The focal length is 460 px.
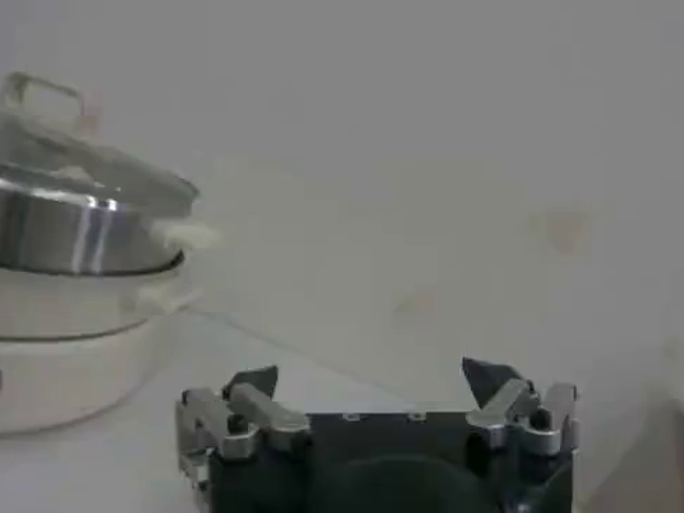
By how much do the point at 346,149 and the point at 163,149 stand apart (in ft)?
0.95

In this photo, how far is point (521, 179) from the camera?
0.62 metres

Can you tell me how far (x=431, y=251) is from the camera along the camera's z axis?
2.148ft

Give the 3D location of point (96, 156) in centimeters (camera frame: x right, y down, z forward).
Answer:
(-29.2, -11.8, 54.6)

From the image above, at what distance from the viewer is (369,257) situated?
672 millimetres

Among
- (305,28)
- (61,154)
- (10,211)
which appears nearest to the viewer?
(10,211)

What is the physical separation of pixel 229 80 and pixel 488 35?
37.2 centimetres

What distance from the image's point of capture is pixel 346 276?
683 millimetres

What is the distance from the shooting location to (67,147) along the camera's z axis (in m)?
0.55

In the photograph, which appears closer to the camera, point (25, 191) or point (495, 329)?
point (25, 191)

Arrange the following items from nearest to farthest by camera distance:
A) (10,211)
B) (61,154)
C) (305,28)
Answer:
1. (10,211)
2. (61,154)
3. (305,28)

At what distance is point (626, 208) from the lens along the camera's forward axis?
599 millimetres

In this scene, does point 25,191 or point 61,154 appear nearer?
point 25,191

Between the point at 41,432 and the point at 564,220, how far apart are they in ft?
2.10

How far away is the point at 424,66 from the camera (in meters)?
0.62

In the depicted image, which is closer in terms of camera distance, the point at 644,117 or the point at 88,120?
the point at 644,117

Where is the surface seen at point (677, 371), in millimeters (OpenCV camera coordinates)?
(470, 161, 615)

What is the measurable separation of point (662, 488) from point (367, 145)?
2.136 feet

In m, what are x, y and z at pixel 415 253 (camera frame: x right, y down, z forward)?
(0.107, -0.005, 0.659)

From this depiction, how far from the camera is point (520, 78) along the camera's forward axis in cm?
59.9

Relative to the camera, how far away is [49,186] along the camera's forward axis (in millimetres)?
322

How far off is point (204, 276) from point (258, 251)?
0.10 m

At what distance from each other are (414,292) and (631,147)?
1.141 feet
